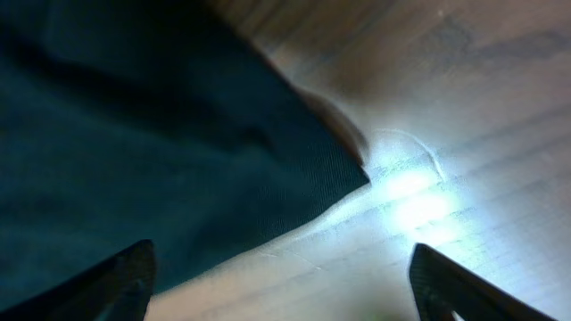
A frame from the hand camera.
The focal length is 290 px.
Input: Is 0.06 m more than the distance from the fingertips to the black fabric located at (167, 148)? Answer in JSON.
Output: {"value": false}
